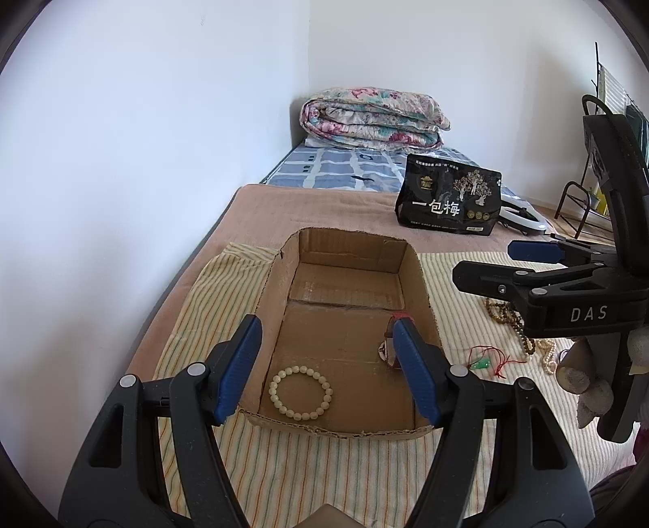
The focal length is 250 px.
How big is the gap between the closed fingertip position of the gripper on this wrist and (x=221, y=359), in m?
0.063

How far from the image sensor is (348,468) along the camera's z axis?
0.534 feet

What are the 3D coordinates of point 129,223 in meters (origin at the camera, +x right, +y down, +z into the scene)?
(-0.257, -0.043, 0.251)

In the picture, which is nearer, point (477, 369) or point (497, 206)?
point (477, 369)

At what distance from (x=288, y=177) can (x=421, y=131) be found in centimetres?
75.9

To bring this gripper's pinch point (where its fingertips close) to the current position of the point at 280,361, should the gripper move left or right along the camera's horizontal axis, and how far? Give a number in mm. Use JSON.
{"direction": "left", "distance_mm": 48}

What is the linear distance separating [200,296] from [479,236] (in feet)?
1.846

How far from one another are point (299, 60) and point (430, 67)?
85.9 cm

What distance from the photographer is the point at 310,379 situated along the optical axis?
0.756 feet

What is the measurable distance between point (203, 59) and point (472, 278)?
0.532 meters

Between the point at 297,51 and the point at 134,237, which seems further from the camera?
the point at 297,51

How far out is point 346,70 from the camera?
49.77 inches

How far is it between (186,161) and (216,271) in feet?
0.660

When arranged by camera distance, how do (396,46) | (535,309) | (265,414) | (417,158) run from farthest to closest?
(396,46) → (417,158) → (265,414) → (535,309)

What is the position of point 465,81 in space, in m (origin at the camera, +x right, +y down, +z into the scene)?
(0.948, -1.179, 1.184)

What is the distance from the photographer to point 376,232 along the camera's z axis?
1.577 ft

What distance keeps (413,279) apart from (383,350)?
99 millimetres

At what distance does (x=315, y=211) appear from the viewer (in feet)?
1.779

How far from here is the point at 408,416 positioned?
19.9cm

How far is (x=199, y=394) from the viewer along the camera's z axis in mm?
63

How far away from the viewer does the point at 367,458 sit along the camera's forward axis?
171mm

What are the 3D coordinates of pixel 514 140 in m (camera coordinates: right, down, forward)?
(1.455, -0.885, 1.352)

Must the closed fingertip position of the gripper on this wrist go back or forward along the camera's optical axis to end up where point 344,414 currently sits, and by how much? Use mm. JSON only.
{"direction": "forward", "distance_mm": 74}

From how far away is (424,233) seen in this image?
19.06 inches

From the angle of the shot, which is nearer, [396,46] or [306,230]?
[306,230]

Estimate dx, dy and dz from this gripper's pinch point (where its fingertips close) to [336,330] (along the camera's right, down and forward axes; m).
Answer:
(0.014, 0.052, 0.156)

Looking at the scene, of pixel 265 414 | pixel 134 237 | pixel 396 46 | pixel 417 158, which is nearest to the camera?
pixel 265 414
